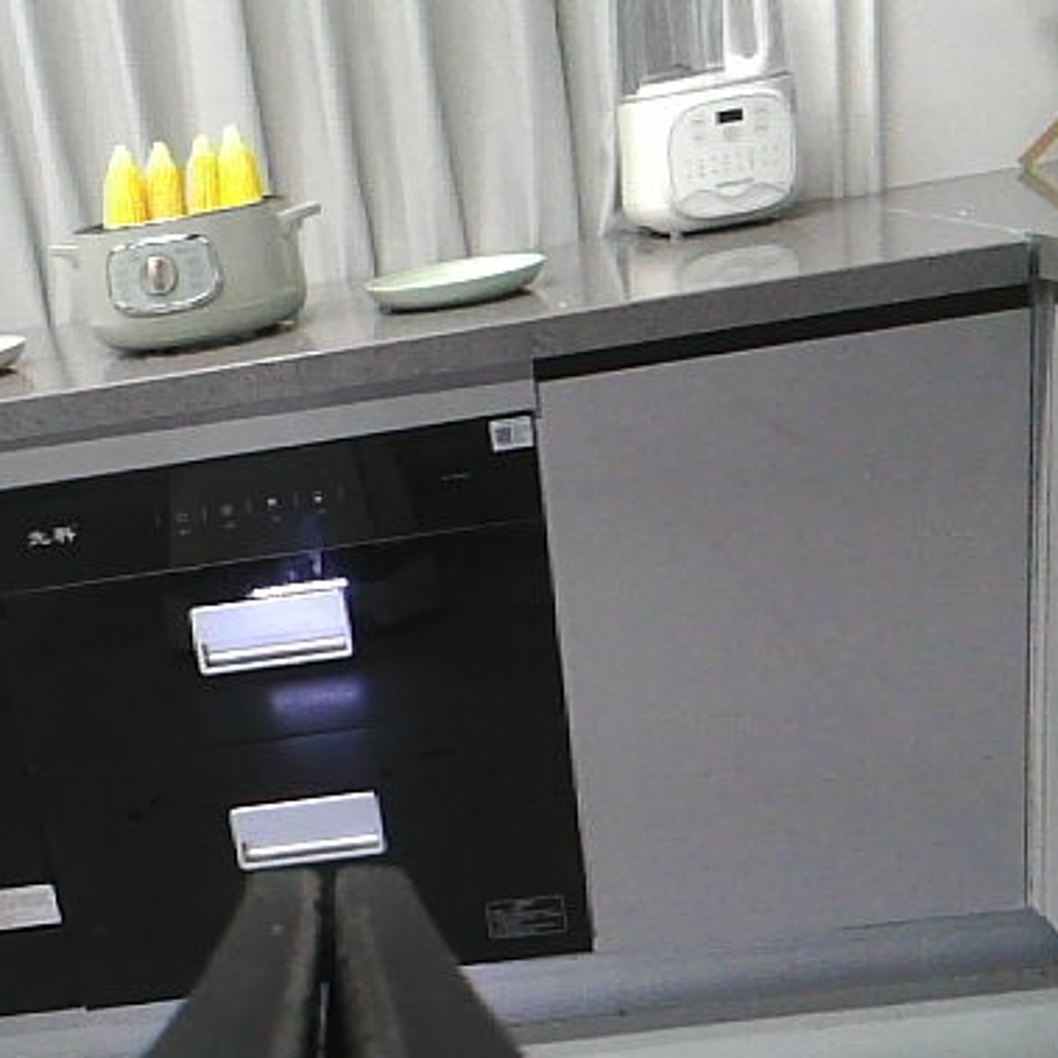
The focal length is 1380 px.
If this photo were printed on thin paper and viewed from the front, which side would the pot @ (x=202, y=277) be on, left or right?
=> left
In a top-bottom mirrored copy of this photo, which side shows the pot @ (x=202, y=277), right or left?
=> left
